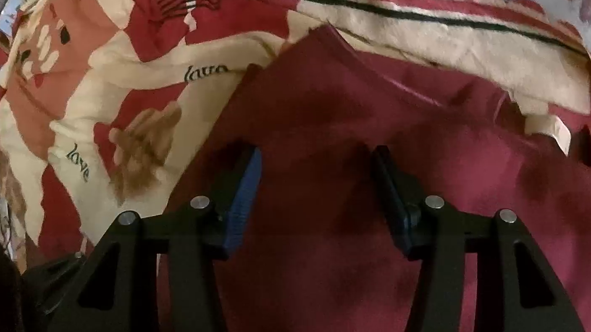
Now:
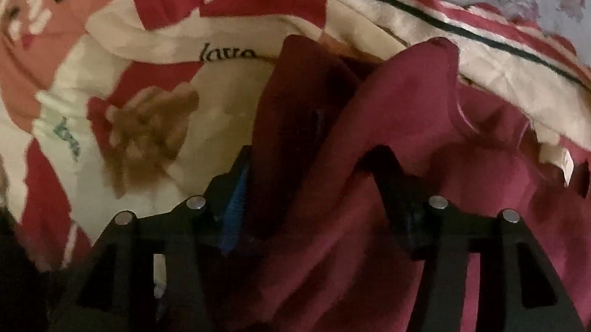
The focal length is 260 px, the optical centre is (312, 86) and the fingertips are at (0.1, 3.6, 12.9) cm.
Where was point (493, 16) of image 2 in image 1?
out of view
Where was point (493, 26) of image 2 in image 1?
[448, 4]
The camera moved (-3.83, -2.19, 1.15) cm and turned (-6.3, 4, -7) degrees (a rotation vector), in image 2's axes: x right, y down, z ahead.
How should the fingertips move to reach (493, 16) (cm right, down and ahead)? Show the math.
In image 1: out of view, so can't triangulate
Estimated depth ≈ 15.7 cm
Right of the camera ≈ 13.9 cm
Down from the camera ≈ -5.3 cm
From the fingertips = (right, down, depth) - fingertips = (13.9, -5.3, 15.7) - (0.1, 3.6, 12.9) = (13.8, -8.9, 2.8) cm
Would closing now pinch that exact spot? no
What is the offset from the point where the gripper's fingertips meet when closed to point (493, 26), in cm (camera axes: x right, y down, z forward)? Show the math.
In image 1: (448, 4)
Lens distortion: too large to triangulate
Estimated depth ≈ 15.7 cm
Right of the camera ≈ 13.7 cm
Down from the camera ≈ -4.5 cm
From the fingertips = (right, down, depth) - fingertips = (13.7, -4.5, 15.7) - (0.1, 3.6, 12.9) = (13.6, -8.1, 2.8) cm
Would closing now pinch that exact spot? no
